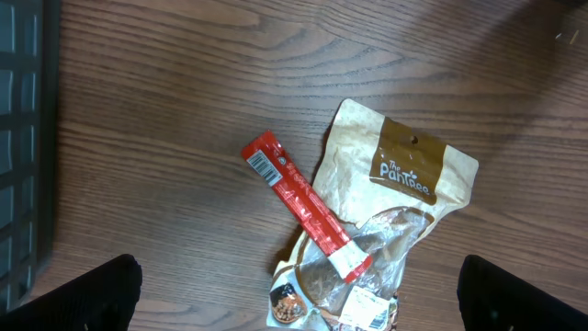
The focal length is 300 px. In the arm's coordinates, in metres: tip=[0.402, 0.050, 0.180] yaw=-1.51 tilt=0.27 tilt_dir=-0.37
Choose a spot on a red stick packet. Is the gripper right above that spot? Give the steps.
Red stick packet: pixel (264, 154)
Where the gripper would land: (271, 162)
Gap right in the image ≈ -0.007 m
Gap up in the image ≈ 0.006 m
Image right, in the arm's axes = (cos(yaw), sin(yaw)) = (cos(-1.51), sin(-1.51)) = (0.061, -0.998)
Image up, in the arm's axes = (-sin(yaw), cos(yaw)) = (0.998, 0.061)
Move = gap right × image right + gap up × image up = -0.007 × (0.061, -0.998) + 0.006 × (0.998, 0.061) = (0.006, 0.007) m
Goal = tip + move = (0.402, 0.050) + (0.006, 0.007) = (0.408, 0.057) m
Distance to move = √(0.006² + 0.007²) = 0.009 m
Lined up (within 0.02 m)? 0.009 < 0.02, so yes
